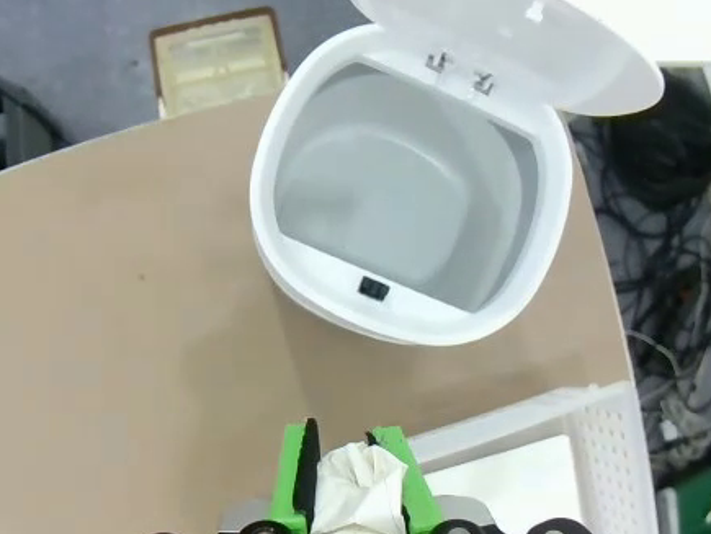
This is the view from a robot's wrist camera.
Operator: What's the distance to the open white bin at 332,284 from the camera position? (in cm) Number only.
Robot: 23.6
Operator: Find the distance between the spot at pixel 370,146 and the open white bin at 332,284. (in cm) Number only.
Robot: 14.6
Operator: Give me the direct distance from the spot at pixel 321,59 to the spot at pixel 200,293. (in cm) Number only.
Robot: 17.5
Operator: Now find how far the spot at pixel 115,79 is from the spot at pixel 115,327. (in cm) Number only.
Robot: 107.1
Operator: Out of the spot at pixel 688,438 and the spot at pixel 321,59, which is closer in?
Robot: spot at pixel 321,59
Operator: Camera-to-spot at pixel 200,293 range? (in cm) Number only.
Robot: 35.6
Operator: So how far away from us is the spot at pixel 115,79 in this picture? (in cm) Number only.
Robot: 122.9
